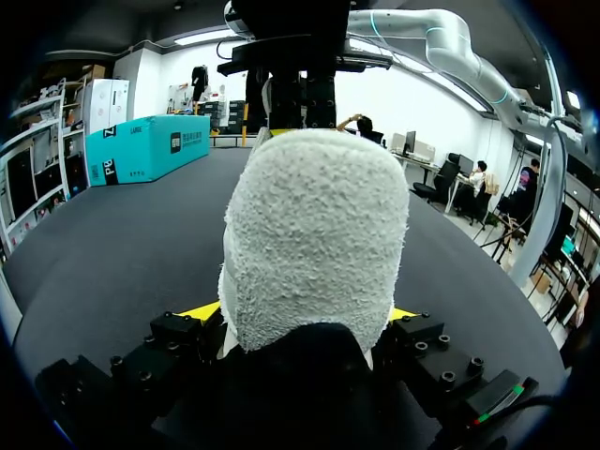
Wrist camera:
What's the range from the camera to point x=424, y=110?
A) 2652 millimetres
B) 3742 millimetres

A

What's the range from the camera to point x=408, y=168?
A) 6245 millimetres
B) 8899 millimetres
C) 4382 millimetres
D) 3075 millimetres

D

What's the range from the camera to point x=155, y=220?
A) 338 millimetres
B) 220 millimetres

B

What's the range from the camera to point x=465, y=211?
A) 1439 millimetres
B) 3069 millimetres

B

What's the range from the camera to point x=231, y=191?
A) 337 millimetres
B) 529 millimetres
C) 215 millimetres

A

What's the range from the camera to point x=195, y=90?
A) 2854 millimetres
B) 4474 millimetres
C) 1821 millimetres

C

